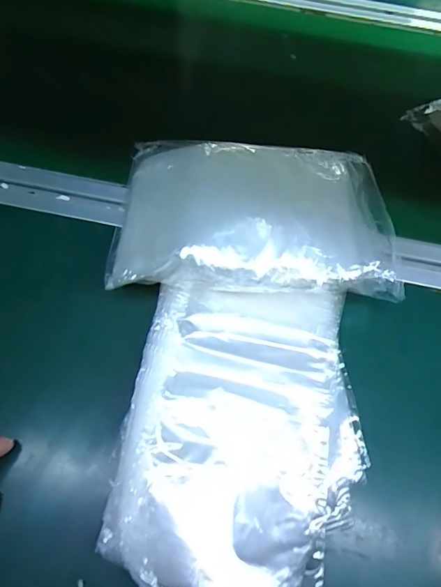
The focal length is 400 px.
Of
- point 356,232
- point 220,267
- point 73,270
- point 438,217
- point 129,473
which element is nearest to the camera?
point 129,473

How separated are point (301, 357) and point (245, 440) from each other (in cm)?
6.4

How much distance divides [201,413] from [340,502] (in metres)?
0.095

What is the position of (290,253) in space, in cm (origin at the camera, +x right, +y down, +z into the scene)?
(4.7, -2.7, 26.7)

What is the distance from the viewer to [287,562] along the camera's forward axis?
0.707 feet

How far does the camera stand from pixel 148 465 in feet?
0.730

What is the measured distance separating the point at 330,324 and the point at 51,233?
0.912 ft

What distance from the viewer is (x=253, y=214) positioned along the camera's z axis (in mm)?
279

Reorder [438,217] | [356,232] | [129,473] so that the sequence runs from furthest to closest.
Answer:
1. [438,217]
2. [356,232]
3. [129,473]

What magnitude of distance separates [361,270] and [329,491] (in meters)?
0.139

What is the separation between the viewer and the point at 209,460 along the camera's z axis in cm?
23.5

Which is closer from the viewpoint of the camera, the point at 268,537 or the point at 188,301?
the point at 268,537

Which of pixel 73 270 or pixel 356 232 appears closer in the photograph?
pixel 356 232

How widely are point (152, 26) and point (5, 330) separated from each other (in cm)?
45.3

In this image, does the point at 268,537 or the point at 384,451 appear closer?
the point at 268,537

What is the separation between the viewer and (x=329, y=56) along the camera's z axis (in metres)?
0.441

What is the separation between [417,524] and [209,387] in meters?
0.196

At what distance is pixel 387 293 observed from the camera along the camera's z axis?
280 millimetres

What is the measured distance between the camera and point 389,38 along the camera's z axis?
449mm

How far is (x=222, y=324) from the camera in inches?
10.48

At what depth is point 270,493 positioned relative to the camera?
22.5 cm

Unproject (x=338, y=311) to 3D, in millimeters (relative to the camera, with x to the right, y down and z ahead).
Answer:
(84, 13, 284)

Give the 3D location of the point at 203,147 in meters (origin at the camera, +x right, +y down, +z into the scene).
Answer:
(-0.013, -0.115, 0.314)
